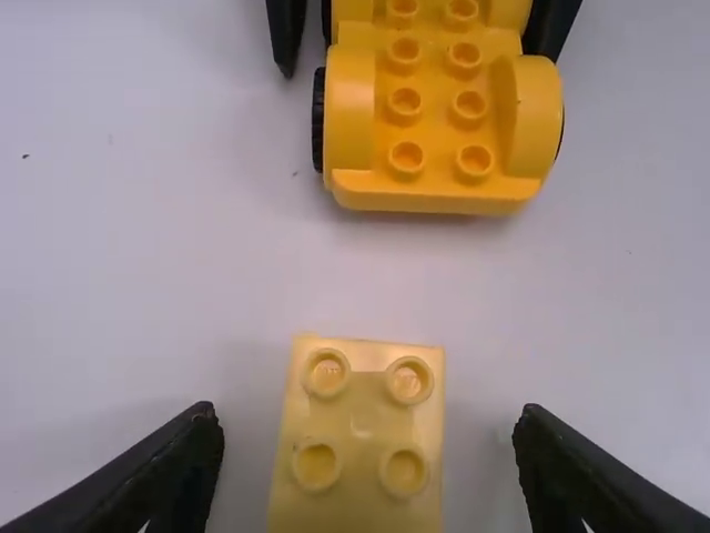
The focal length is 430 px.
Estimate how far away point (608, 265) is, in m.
0.122
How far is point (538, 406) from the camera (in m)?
0.088
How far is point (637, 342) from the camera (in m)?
0.115
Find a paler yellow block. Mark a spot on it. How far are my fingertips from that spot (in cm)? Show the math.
Where the fingertips would meet: at (366, 428), depth: about 9.5 cm
Paler yellow block: at (358, 455), depth: about 8.2 cm
Forward = object depth - fingertip depth = 8.2 - 9.5 = -1.3 cm
Right of the fingertips: about -0.2 cm
Down from the fingertips: about 0.1 cm
Distance = sqrt(forward^2 + right^2 + down^2) = sqrt((-1.3)^2 + (-0.2)^2 + 0.1^2) = 1.3 cm
